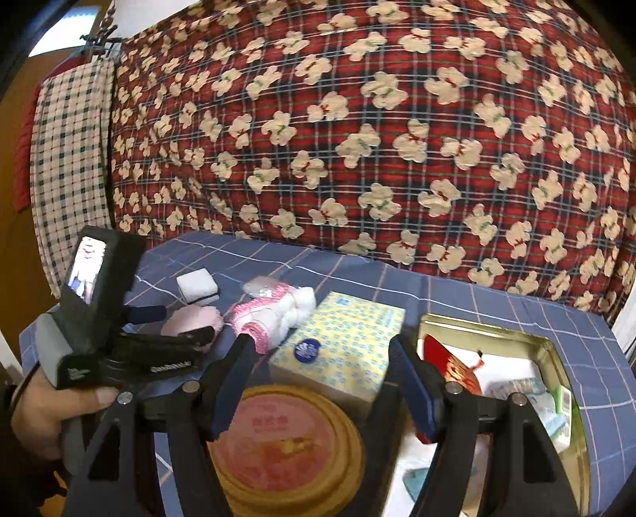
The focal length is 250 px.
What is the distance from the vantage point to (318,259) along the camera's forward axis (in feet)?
1.588

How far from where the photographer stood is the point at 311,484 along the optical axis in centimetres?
10.1

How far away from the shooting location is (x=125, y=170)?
2.070ft

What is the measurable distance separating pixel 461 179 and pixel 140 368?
48.9 cm

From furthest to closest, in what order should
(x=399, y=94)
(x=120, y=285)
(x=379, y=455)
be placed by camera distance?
(x=399, y=94), (x=379, y=455), (x=120, y=285)

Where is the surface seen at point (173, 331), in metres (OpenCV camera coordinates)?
(-0.166, 0.065, 0.234)

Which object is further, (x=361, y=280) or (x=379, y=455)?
(x=361, y=280)

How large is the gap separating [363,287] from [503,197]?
317 millimetres

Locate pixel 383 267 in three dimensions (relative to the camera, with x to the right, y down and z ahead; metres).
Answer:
(0.120, -0.012, 0.458)

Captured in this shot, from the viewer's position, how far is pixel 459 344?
0.256 m

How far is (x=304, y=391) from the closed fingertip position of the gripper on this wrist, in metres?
0.064

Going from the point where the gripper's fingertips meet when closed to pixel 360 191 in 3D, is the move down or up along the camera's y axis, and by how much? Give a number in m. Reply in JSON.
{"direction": "up", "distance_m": 0.188}

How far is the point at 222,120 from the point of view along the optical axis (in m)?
0.435

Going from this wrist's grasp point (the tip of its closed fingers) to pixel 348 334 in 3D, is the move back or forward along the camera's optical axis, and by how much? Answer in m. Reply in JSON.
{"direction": "forward", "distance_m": 0.091}

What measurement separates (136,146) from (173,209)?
30.8 cm

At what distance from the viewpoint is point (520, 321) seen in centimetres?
31.8

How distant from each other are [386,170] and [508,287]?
353mm

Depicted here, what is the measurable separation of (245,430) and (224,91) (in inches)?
23.35

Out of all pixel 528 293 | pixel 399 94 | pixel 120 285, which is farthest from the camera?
pixel 528 293

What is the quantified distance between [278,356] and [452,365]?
0.454 ft

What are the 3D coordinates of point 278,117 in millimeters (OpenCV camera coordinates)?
(-81, -303, 397)

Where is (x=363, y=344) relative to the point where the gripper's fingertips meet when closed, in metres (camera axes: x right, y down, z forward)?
(0.037, 0.026, 0.078)

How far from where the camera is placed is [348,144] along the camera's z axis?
38.3 centimetres

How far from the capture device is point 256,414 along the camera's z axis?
0.144 metres

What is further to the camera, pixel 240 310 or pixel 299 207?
pixel 299 207

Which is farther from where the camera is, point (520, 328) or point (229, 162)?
point (229, 162)

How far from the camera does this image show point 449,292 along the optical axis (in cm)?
39.6
